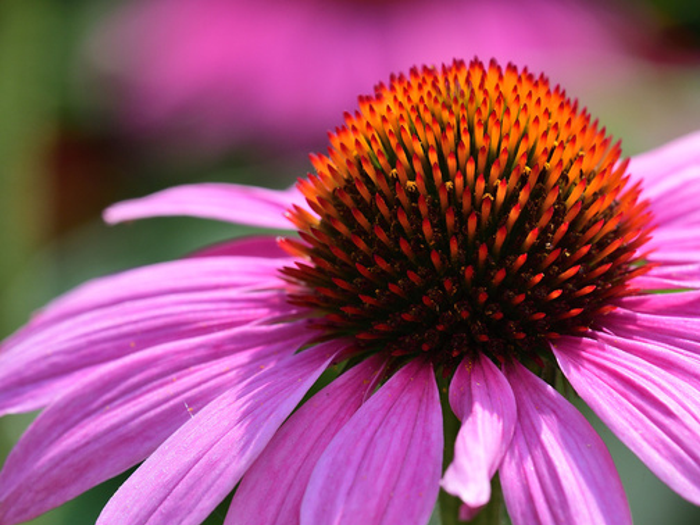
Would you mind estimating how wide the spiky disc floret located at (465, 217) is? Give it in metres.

Roughly 0.034 metres.

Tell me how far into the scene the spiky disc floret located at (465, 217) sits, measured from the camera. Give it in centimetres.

Roughly 15.6 centimetres from the viewpoint.

